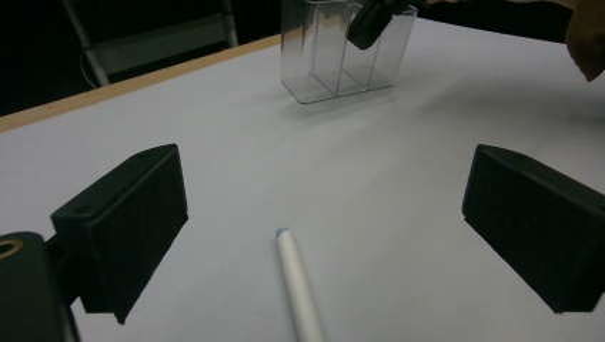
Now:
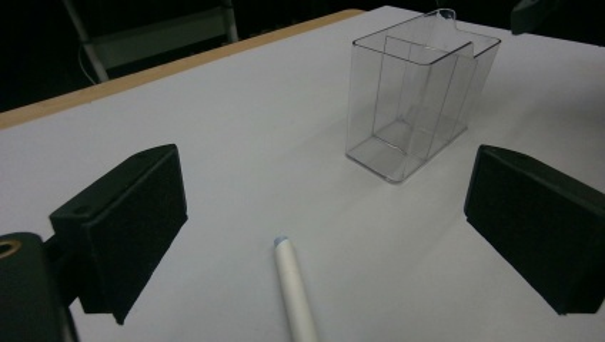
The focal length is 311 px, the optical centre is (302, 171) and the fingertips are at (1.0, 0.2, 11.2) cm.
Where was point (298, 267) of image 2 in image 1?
[299, 257]
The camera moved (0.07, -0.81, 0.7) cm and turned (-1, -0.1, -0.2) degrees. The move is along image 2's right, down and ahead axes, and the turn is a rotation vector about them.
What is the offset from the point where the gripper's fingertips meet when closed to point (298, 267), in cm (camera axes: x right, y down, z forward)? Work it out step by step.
In image 1: (299, 257)
Lens distortion: small
Corrected for the turn = (299, 257) rotated by (1, 0.1, 0.2) degrees = (299, 251)
Disparity in y = 251 - 267 = -16 px
Pixels from centre = 251 - 171 = 80 px
Depth = (focal length * move down - pixels from centre * move ahead) / disparity = (311 * (-0.81) - 80 * 0.7) / (-16) = (-251.91 - 56) / (-16) = -307.91 / (-16) = 19.2 cm
Right of the camera = (x - centre x) * depth / focal length = (298 - 302) * 19.2 / 311 = -0.2 cm
Down from the camera = (y - centre y) * depth / focal length = (267 - 171) * 19.2 / 311 = 5.9 cm
Offset = (right, down, depth) - fingertips = (-0.2, 5.9, 19.2) - (1.0, 0.2, 11.2) = (-1.2, 5.7, 8.0) cm
Between the fingers? no
